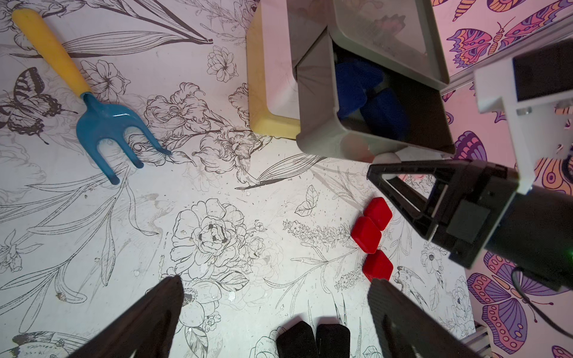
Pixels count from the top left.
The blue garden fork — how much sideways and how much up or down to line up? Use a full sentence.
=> Depth aside, aligning with the blue garden fork needs a move of 218mm to the left and 31mm up.
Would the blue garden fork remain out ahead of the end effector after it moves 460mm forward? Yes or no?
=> no
